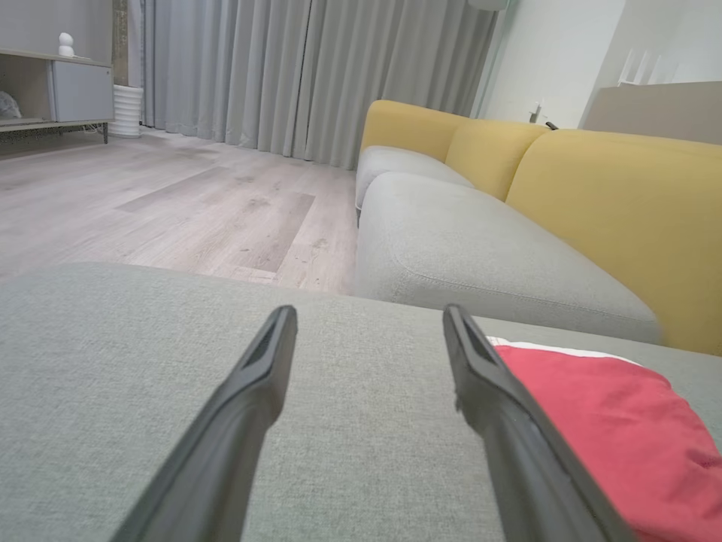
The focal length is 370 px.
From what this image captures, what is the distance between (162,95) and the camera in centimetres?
336.5

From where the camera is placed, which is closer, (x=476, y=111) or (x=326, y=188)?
(x=326, y=188)

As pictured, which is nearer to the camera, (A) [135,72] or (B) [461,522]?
(B) [461,522]

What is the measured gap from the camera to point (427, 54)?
3.299 m

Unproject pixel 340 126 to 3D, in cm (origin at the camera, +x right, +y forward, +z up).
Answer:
(-19.4, 351.0, 135.1)

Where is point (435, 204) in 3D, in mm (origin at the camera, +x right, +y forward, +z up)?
(202, 1010, 181)

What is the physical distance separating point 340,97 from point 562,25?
1.916m

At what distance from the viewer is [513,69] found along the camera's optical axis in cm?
261.2

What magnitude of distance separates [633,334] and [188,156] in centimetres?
282.7

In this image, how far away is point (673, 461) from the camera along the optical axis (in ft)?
0.634

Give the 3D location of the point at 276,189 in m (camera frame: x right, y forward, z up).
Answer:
(-0.523, 2.309, 0.504)

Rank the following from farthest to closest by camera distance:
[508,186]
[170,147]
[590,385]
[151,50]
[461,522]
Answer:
[151,50] > [170,147] > [508,186] > [590,385] > [461,522]

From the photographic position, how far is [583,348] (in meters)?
0.399

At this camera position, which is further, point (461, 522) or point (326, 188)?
point (326, 188)

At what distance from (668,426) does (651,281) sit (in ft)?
2.288

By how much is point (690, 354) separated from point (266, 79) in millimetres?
3629

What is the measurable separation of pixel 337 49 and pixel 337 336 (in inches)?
140.34

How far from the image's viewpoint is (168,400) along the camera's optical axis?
223 millimetres

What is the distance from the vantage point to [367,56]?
3.292 metres

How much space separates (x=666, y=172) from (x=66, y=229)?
1735 millimetres

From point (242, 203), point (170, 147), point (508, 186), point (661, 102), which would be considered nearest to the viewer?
point (661, 102)

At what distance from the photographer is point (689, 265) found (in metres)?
0.694

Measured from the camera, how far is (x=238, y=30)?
10.501 feet
